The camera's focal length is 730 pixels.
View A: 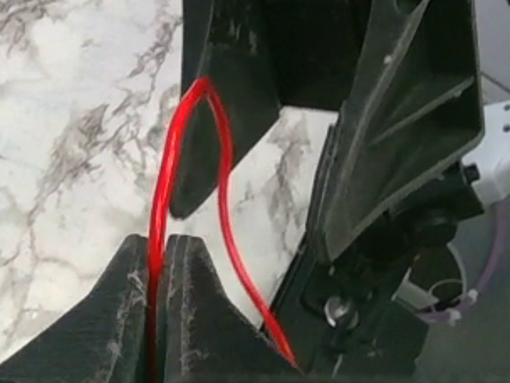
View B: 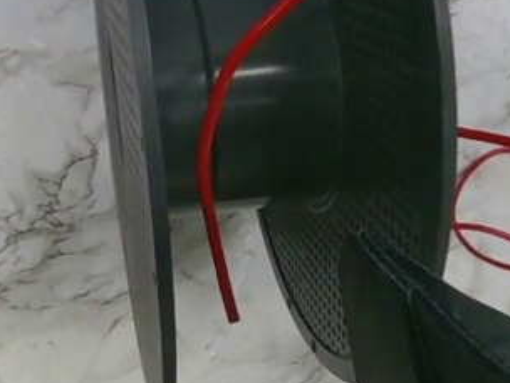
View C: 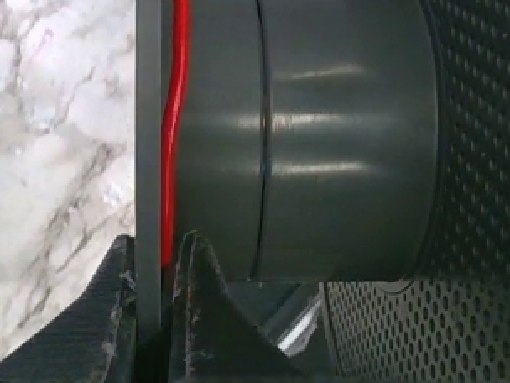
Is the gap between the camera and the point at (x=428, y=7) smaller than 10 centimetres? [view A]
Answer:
no
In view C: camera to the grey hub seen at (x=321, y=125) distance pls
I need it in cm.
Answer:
It's roughly 14.9 centimetres from the lens.
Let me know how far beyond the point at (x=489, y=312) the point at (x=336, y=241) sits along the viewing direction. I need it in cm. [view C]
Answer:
2.7 centimetres more distance.
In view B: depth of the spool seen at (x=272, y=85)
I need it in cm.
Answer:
20.8 centimetres.
